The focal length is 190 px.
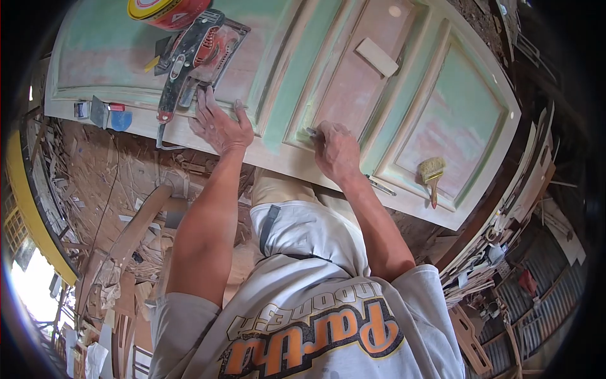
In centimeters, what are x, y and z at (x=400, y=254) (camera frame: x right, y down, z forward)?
(19.6, 11.2, 33.2)

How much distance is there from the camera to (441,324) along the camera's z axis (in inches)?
7.42

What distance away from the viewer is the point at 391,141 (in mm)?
491

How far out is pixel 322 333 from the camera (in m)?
0.19

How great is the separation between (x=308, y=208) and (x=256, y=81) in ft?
1.18

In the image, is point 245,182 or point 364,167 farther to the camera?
point 245,182

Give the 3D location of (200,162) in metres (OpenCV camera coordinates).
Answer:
(-0.765, -0.270, 1.327)

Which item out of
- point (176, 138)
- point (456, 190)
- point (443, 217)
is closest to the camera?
point (176, 138)

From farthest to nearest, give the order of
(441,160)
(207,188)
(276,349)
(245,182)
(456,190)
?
(245,182) → (456,190) → (441,160) → (207,188) → (276,349)

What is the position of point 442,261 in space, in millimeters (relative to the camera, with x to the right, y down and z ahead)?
(1001, 451, 1042)

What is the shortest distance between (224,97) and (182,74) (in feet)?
0.53

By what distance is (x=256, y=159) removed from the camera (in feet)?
1.62

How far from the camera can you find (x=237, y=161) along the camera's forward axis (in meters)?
0.41

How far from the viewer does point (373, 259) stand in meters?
0.38

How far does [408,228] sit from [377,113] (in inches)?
66.79

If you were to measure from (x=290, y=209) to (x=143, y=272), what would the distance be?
122.30 inches

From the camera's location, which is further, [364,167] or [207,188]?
[364,167]

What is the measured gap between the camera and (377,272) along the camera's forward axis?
0.37 metres

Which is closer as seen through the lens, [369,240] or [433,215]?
[369,240]

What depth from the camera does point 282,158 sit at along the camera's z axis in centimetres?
50.5

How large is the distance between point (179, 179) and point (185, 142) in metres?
1.11

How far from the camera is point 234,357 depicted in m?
0.14

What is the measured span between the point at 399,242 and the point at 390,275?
0.233 feet
